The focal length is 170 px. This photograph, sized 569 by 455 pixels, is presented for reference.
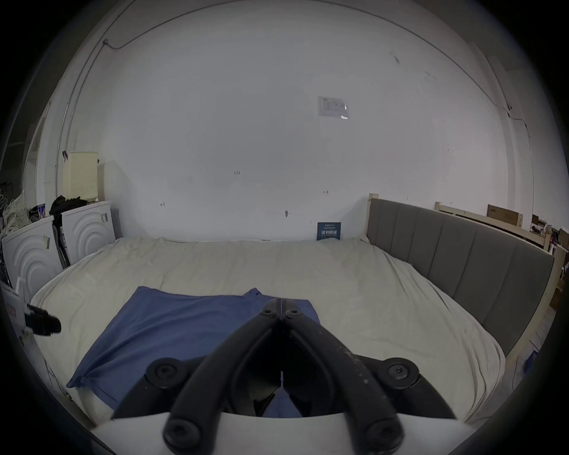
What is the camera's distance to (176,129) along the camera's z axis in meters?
0.97

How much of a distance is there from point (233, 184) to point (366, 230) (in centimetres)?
99.5

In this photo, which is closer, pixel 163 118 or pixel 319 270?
pixel 319 270

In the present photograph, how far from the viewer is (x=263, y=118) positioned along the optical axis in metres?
1.00

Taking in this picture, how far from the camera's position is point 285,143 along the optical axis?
105.3 cm

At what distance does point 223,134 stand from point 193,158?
0.28 meters

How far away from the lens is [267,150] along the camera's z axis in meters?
1.06

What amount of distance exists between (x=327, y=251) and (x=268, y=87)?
1202mm

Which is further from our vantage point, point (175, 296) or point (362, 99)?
point (362, 99)

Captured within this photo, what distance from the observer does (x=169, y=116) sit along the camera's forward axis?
935mm

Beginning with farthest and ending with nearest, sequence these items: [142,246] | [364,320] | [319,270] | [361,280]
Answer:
[142,246] > [319,270] > [361,280] > [364,320]

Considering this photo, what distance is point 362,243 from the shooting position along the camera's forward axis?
102.2cm

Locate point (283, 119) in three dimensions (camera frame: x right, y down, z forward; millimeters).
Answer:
(-6, -750, 1008)

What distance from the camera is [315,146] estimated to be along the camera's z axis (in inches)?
41.87

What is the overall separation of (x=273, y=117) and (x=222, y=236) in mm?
927

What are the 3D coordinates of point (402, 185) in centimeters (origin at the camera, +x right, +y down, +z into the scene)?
(97.3, -35.3, 114.3)

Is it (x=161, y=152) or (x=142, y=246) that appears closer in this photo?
(x=142, y=246)

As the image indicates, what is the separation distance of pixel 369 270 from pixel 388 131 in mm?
1126

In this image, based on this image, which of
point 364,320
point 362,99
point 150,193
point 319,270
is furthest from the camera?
point 150,193

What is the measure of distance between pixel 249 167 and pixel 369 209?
34.61 inches

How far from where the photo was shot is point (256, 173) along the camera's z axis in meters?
1.09

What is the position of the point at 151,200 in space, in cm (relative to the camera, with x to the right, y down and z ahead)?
(-110.3, -22.3, 109.8)

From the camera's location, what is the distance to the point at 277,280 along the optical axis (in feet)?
2.09
